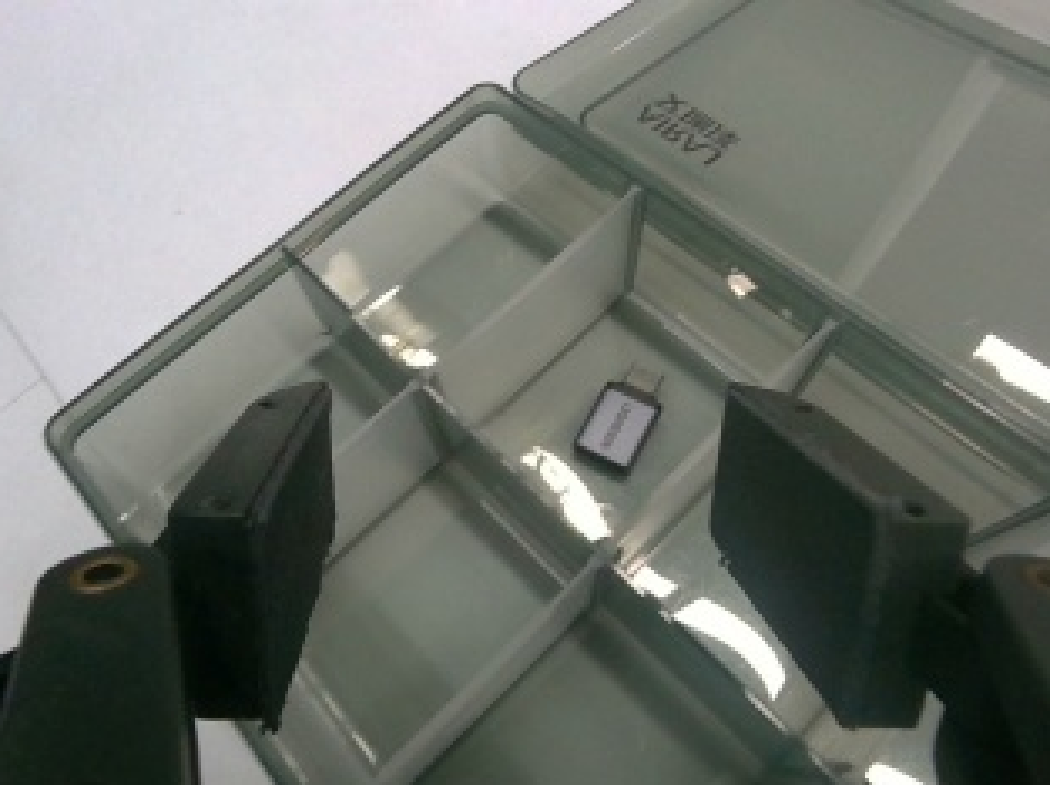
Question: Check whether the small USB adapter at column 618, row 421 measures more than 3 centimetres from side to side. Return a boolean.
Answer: False

